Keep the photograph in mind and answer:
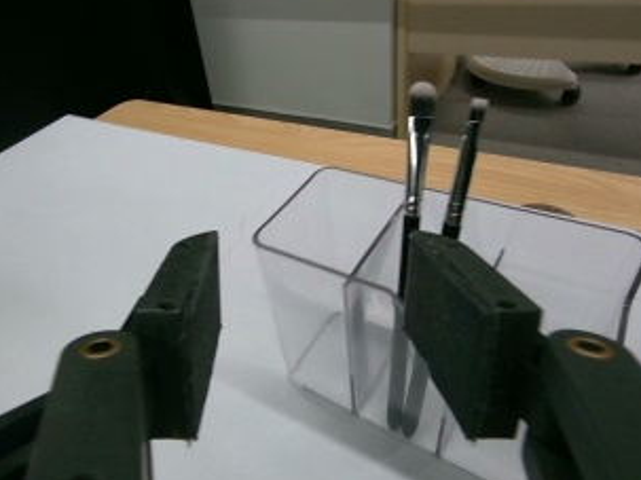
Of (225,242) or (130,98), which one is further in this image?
(130,98)

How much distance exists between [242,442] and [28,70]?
1.352 metres

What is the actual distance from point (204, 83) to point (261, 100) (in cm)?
24.8

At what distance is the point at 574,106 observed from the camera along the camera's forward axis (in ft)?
5.441

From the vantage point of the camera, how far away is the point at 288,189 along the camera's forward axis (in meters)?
0.385

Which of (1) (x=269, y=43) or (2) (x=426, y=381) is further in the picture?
(1) (x=269, y=43)

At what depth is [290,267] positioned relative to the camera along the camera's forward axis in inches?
7.00

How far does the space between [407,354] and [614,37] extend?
1298mm

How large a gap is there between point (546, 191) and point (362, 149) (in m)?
0.165

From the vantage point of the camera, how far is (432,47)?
1.352 m

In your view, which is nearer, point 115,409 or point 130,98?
point 115,409

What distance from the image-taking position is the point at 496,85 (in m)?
1.846

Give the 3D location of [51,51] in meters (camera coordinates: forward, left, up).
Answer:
(1.230, 0.764, 0.537)

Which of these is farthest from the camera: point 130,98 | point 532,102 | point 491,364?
point 532,102

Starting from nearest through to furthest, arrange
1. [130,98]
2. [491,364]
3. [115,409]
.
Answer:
[115,409]
[491,364]
[130,98]

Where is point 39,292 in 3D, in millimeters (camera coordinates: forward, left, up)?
(317, 206, -39)

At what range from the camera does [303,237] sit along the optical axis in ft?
0.698

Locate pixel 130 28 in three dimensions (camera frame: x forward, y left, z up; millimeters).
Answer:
(1354, 585, 652)

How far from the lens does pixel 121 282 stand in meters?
0.317

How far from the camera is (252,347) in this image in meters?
0.266

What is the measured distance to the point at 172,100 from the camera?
153.6 cm

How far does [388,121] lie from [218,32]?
0.677 m

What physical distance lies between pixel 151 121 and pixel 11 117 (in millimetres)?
895
